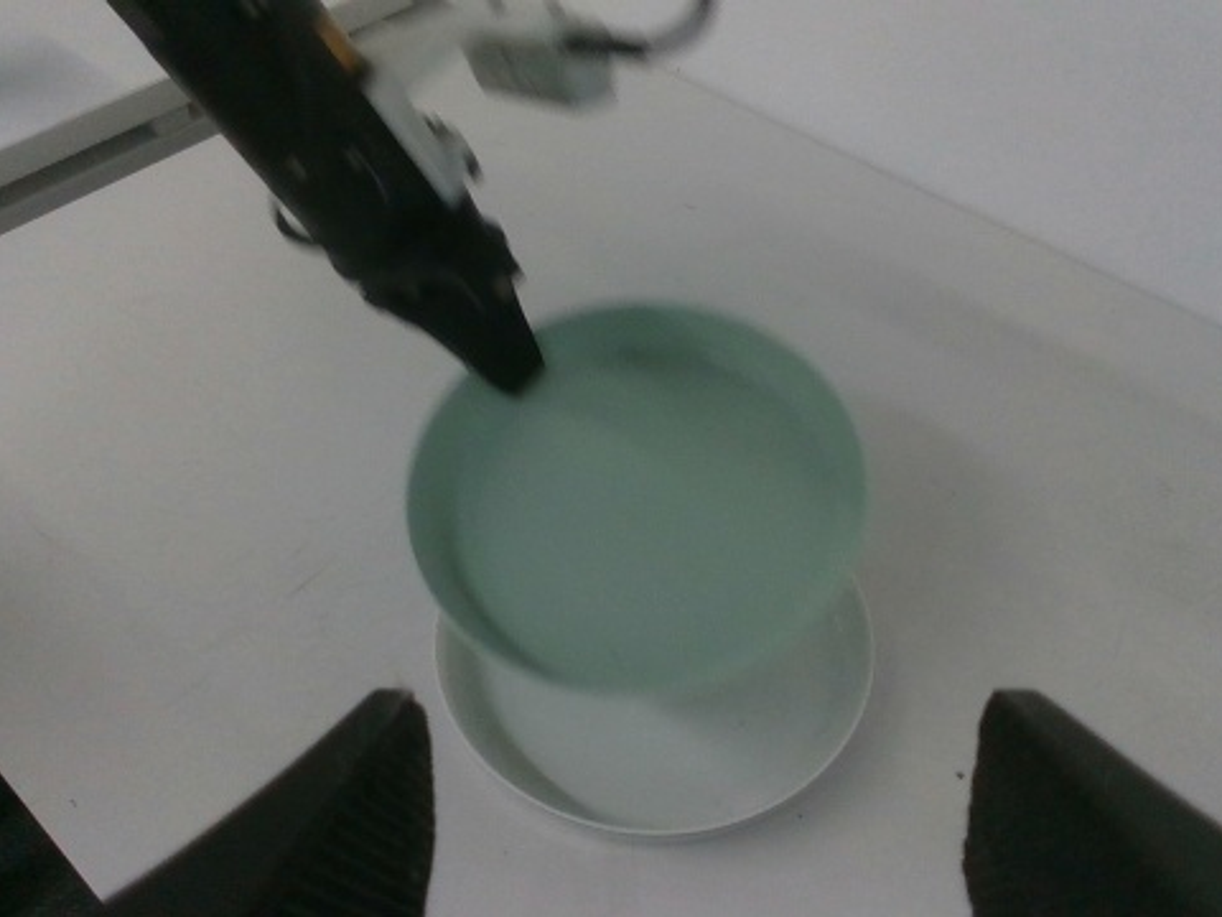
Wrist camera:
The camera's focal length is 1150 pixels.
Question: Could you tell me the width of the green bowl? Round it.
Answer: I'd estimate 7 inches.

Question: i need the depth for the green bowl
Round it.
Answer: Around 18 inches.

